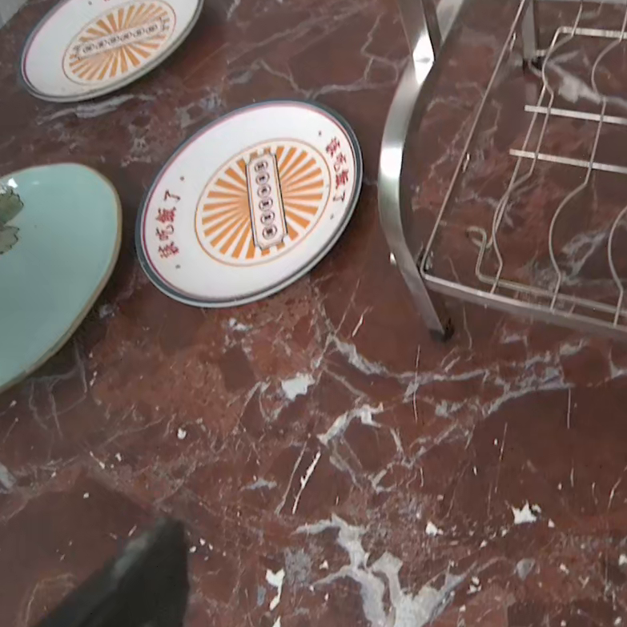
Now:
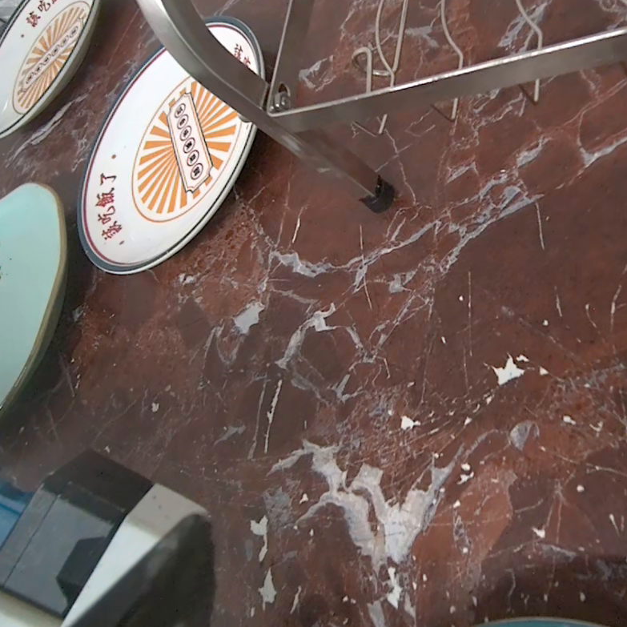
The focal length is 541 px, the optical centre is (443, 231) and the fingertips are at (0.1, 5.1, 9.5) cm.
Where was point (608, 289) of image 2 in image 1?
[611, 478]
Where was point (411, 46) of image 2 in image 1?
[489, 213]
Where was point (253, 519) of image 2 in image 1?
[270, 569]
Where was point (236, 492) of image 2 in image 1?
[256, 540]
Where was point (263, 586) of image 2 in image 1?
out of view
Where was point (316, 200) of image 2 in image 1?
[381, 307]
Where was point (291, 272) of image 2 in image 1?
[346, 361]
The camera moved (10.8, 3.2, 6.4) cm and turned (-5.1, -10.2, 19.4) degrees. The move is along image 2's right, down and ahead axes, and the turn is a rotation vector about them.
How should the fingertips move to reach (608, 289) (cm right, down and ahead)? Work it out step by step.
Same point in image 1: (611, 478)
Lens distortion: small
Corrected for the turn = (611, 478) rotated by (5.1, 10.2, -19.4) degrees = (786, 352)
Disparity in x = 786 - 608 = 178 px
Pixels from centre = 786 - 443 = 343 px
Depth = (focal length × move right - pixels from centre × move ahead) / disparity = (541 × 10.8 - 343 × 6.4) / 178 = (5842.8 - 2195.2) / 178 = 3647.6 / 178 = 20.5 cm
Right of the camera ≈ 6.3 cm
Down from the camera ≈ 2.0 cm
From the fingertips = (right, down, depth) - fingertips = (6.3, 2.0, 20.5) - (0.1, 5.1, 9.5) = (6.2, -3.1, 11.0) cm
Between the fingers? no
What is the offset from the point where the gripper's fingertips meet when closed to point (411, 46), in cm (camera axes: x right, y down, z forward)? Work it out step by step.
Same point in image 1: (489, 213)
Lens distortion: small
Corrected for the turn = (489, 213) rotated by (5.1, 10.2, -19.4) degrees = (570, 133)
Disparity in x = 570 - 411 = 159 px
Pixels from centre = 570 - 443 = 127 px
Depth = (focal length × move right - pixels from centre × move ahead) / disparity = (541 × 10.8 - 127 × 6.4) / 159 = (5842.8 - 812.8) / 159 = 5030 / 159 = 31.6 cm
Right of the camera ≈ -1.9 cm
Down from the camera ≈ -10.1 cm
From the fingertips = (right, down, depth) - fingertips = (-1.9, -10.1, 31.6) - (0.1, 5.1, 9.5) = (-2.0, -15.2, 22.1) cm
Between the fingers? no
